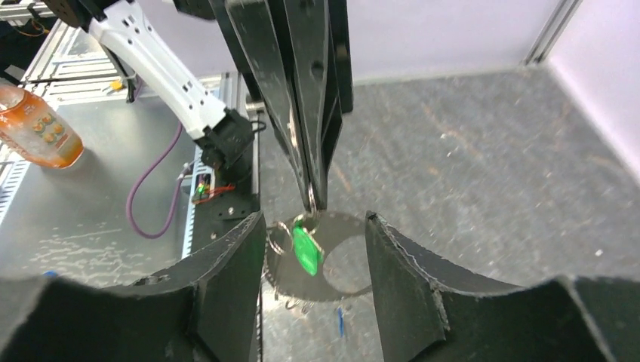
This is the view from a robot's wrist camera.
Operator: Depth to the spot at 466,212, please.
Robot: 22.6 inches
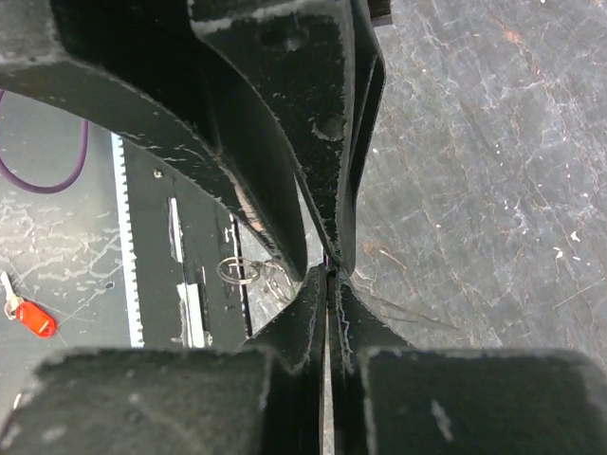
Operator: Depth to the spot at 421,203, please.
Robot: 16.9 inches
